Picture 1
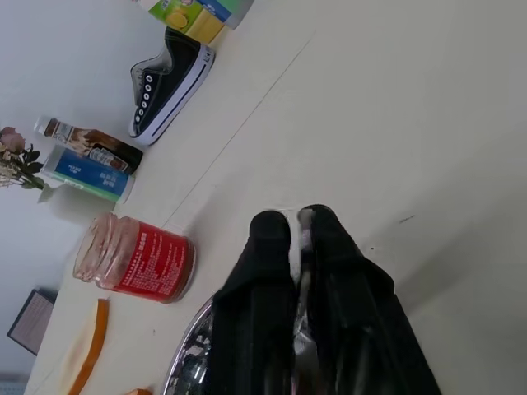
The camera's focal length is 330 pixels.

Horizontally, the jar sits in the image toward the left.
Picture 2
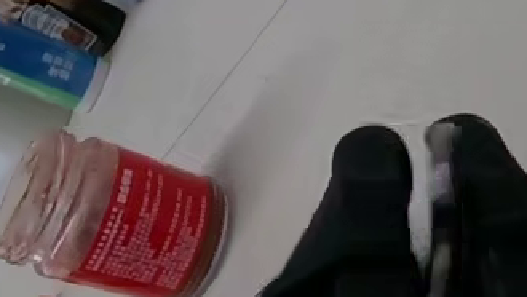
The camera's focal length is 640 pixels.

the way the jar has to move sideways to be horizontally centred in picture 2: right.
